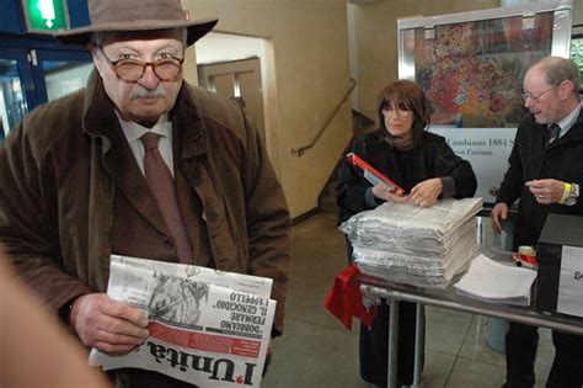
Input: Roughly how far is the white paper on table located at (497, 282) from the stack of newspapers located at (415, 240) in the actual scene? Answer in a sentence.
Output: The actual distance between the white paper on table located at (497, 282) and the stack of newspapers located at (415, 240) is close to 0.32 m.
Input: How far is point (187, 189) away from point (22, 217)? Answer in a sentence.
Output: As the crow flies, point (187, 189) to point (22, 217) is 0.40 m.
Input: How far off is point (132, 166) from point (283, 240)? Answer in a sentence.
Output: The real-world distance between point (283, 240) and point (132, 166) is approximately 0.47 m.
Input: distance camera the white paper on table located at (497, 282)
Answer in a sentence.
Output: From where the picture was taken, the white paper on table located at (497, 282) is about 1.88 m away.
Input: How far from the camera would you say the stack of newspapers is? Answer in a sentence.
Output: The distance between the lens and the stack of newspapers is 1.81 m.
